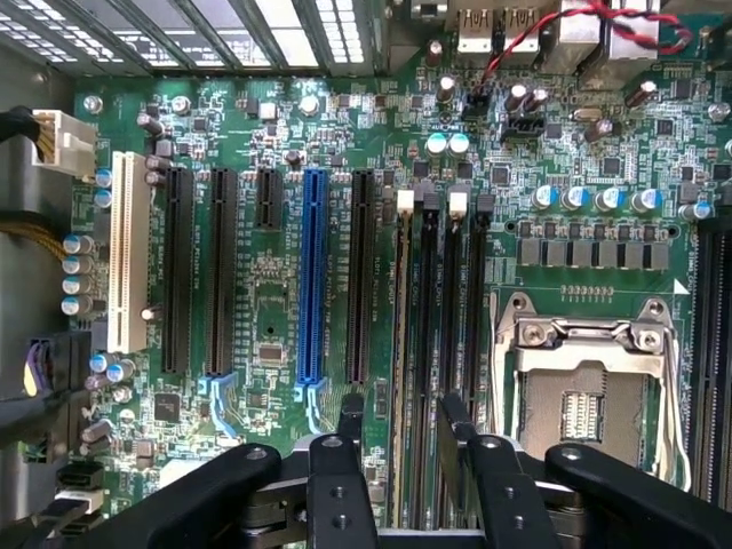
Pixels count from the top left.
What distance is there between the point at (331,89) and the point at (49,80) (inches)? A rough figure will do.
approx. 5 inches
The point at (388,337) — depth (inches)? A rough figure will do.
approx. 8 inches
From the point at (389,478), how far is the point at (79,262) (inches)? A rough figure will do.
approx. 7 inches
